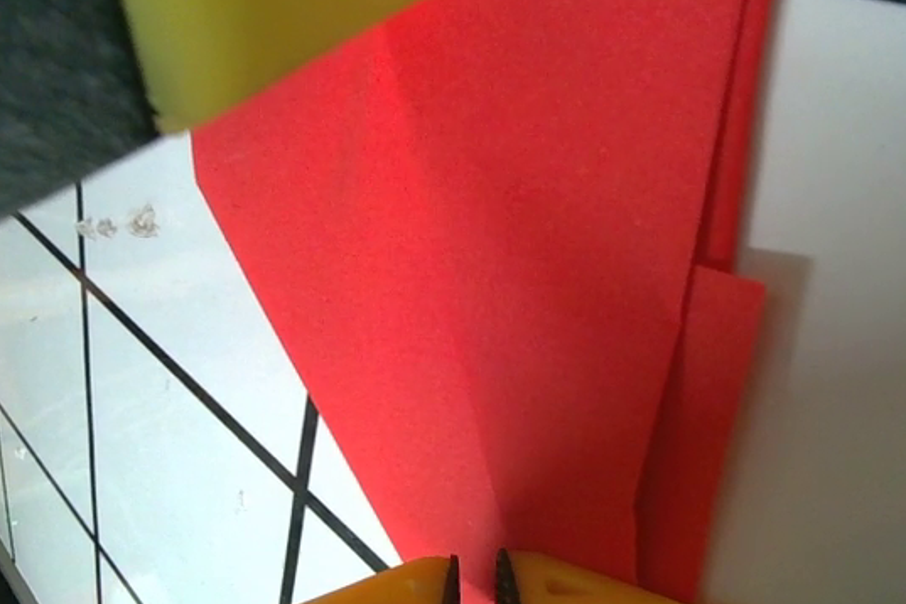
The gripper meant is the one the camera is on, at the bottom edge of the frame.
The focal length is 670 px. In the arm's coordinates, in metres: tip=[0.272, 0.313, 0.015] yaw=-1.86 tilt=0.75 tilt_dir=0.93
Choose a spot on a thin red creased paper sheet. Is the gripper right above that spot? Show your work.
Thin red creased paper sheet: at (473, 208)
Going straight down, the gripper lands at: (501, 574)
Offset right in the picture ≈ -0.002 m
Offset up in the picture ≈ 0.053 m
Picture right, in the arm's axes = (cos(yaw), sin(yaw)) = (cos(-1.86), sin(-1.86)) = (-0.285, -0.958)
Picture up, in the arm's axes = (-sin(yaw), cos(yaw)) = (0.958, -0.285)
Move = offset right × picture right + offset up × picture up = -0.002 × (-0.285, -0.958) + 0.053 × (0.958, -0.285) = (0.051, -0.013) m
New position = tip + move = (0.272, 0.313) + (0.051, -0.013) = (0.323, 0.300) m
Length of the move = √(0.051² + (-0.013)²) = 0.053 m
Lined up (within 0.02 m)? 0.053 ≥ 0.02, so no
